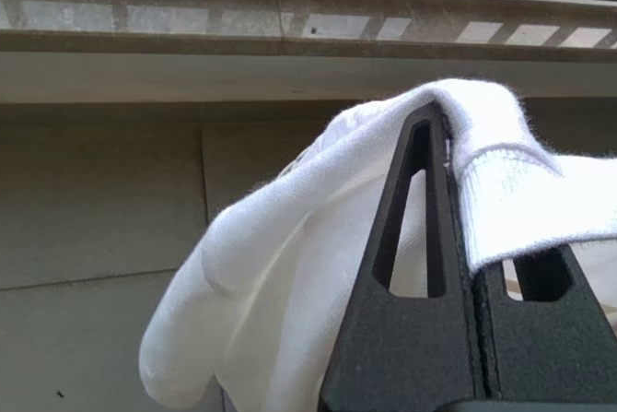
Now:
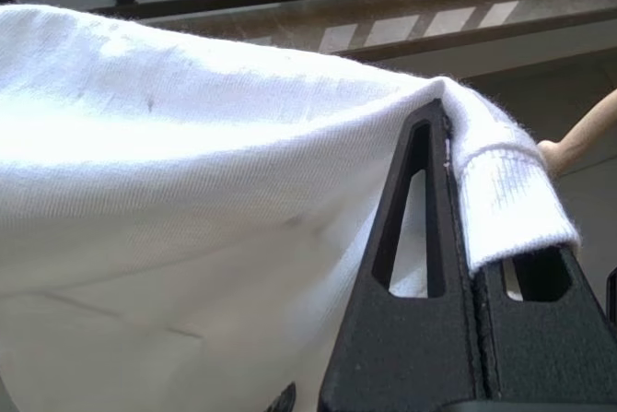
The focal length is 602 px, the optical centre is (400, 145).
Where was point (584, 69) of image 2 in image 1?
out of view
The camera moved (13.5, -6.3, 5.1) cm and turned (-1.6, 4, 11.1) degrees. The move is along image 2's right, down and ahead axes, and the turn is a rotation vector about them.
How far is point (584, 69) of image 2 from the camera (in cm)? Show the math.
Match in image 1: out of view, so can't triangulate
Depth: about 144.2 cm
